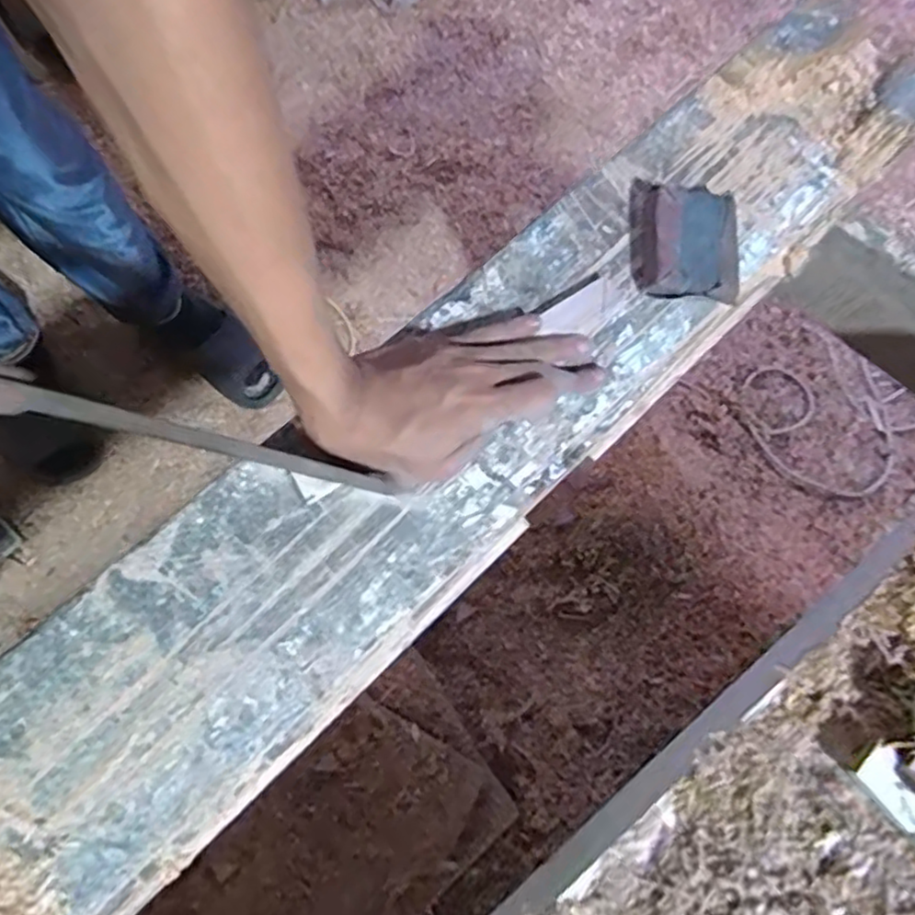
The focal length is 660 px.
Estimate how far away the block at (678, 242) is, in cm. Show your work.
Edge pixels: (674, 184), (674, 298)
Physical size ~ 7.3 cm
Apparent size = 298 - 184 = 114 px
Distance = focal length * physical size / apparent size = 660 * 7.3 / 114 = 42.3 cm
